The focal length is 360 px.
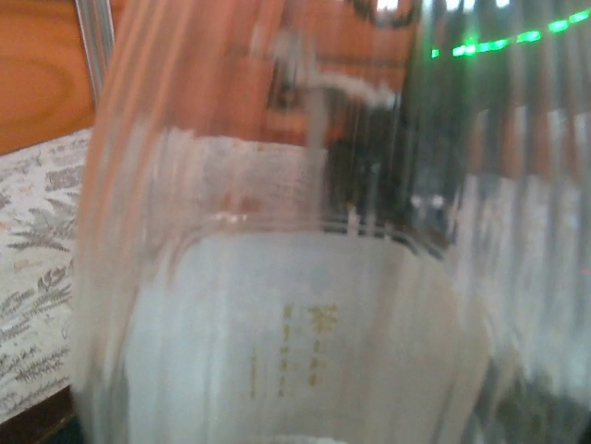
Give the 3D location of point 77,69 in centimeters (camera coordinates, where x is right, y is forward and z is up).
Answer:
(-35.5, 57.8, 24.5)

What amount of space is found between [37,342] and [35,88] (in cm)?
47.7

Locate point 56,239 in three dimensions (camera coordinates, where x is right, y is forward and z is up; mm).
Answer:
(-193, 287, -14)

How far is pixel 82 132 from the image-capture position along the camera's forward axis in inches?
21.33

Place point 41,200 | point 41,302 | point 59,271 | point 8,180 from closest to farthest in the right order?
1. point 41,302
2. point 59,271
3. point 41,200
4. point 8,180

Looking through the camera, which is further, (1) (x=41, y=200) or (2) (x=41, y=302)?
(1) (x=41, y=200)

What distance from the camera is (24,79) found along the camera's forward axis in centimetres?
50.0

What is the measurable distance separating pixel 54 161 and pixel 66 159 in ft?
0.043

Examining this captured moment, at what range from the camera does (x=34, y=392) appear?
171mm

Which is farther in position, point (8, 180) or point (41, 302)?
point (8, 180)

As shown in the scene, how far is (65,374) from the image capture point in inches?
7.11

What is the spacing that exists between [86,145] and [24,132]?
4.26 inches

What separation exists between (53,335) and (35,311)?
27 millimetres

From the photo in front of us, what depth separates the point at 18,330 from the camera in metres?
0.203

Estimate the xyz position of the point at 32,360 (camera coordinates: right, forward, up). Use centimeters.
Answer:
(-13.8, 18.7, -7.3)

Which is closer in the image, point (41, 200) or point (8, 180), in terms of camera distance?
point (41, 200)

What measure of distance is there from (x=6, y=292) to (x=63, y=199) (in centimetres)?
14.2

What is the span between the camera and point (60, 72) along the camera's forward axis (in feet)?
1.808

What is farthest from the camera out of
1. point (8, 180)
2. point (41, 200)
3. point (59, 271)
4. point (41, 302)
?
point (8, 180)

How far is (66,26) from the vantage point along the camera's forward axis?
21.56 inches

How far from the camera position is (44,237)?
0.944ft

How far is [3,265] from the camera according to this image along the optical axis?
9.96 inches

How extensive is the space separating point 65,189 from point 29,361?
233 mm
